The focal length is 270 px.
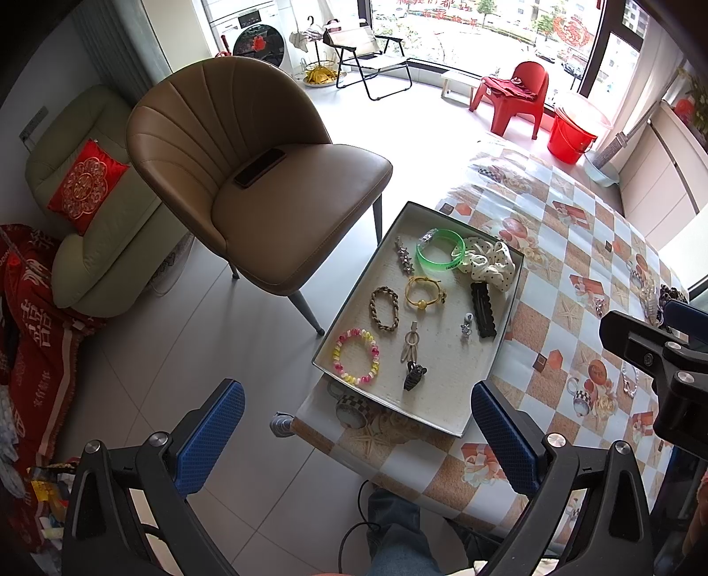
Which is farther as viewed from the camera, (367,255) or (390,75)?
(390,75)

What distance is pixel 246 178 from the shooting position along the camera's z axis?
0.681 meters

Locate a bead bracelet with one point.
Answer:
(356, 361)

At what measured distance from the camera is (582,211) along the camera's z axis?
1.406 feet

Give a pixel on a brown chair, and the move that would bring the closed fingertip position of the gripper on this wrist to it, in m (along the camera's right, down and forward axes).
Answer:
(265, 186), offset (-0.250, -0.350, 0.535)

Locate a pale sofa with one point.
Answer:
(118, 229)

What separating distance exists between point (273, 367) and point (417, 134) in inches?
57.45

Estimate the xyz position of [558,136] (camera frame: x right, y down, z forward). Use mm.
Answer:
(1286, -1065, 1142)

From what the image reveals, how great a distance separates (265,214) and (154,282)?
0.913 meters

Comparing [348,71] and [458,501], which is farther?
[348,71]

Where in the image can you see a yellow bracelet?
(424, 293)

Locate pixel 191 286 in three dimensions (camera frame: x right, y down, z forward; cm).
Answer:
(-76.5, -7.8, 109.2)

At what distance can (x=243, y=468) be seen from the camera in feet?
2.647

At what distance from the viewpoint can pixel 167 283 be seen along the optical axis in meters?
1.099

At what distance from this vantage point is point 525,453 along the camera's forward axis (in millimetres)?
64

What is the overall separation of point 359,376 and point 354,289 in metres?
0.115

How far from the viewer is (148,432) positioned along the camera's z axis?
850 millimetres

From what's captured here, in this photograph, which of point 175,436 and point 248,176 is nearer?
point 175,436

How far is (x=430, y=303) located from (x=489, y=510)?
0.313m

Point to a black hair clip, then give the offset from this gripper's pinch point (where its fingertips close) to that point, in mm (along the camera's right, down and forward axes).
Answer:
(482, 310), offset (181, -24, 236)

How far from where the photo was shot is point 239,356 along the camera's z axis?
0.964 metres

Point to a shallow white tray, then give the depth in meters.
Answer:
(505, 309), 0.367 meters

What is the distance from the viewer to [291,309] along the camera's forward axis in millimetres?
1019
